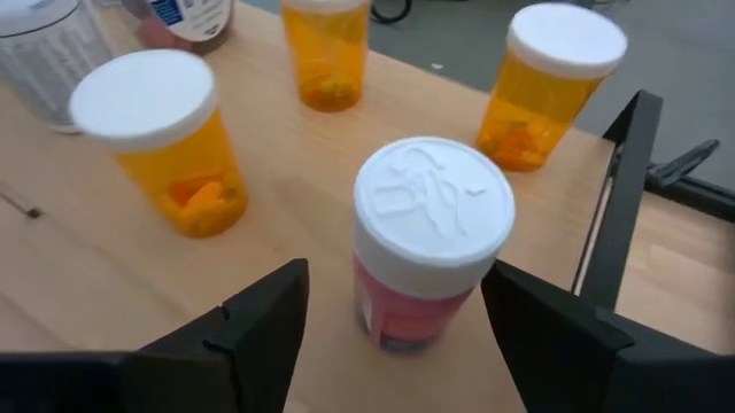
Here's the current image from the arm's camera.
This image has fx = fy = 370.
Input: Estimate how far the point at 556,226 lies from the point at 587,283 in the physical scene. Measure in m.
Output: Just about 0.058 meters.
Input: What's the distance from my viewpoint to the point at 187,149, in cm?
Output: Looks like 12.5 centimeters.
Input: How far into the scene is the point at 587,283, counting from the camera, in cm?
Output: 12.3 centimeters or so.
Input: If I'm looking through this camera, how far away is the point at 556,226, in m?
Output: It's 0.176 meters away.
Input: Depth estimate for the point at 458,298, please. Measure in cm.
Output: Its depth is about 9.6 centimeters.
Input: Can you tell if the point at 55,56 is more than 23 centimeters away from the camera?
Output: no
